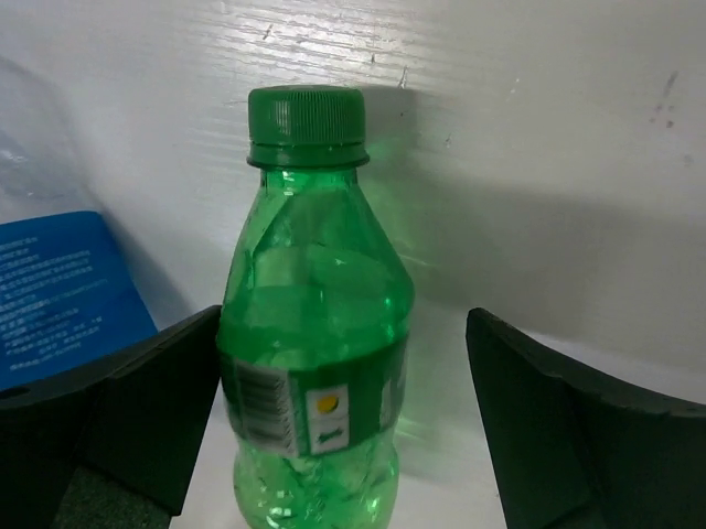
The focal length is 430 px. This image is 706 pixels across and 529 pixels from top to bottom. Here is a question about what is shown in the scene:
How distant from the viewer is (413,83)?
128 millimetres

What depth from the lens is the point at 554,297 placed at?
141 millimetres

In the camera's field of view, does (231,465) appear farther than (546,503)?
Yes

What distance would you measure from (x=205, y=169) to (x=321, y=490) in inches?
4.67

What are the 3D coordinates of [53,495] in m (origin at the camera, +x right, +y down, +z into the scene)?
(-0.049, 0.037, 0.068)

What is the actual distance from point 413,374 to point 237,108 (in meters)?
0.118

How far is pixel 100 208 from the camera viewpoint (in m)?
0.187

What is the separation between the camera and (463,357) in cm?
16.1

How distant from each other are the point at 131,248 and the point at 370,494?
142 millimetres

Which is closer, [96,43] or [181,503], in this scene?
[181,503]

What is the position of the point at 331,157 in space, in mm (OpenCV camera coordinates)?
(-8, -25, 104)

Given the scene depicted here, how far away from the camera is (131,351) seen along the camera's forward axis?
0.100m

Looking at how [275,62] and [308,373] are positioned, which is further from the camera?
[275,62]

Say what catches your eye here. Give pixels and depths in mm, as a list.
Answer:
- green bottle [314, 332]: 108 mm

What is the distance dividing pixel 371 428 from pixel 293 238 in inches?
2.26

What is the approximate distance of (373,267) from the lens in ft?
0.381

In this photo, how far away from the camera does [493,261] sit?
143 millimetres

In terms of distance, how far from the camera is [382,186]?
14.4 centimetres
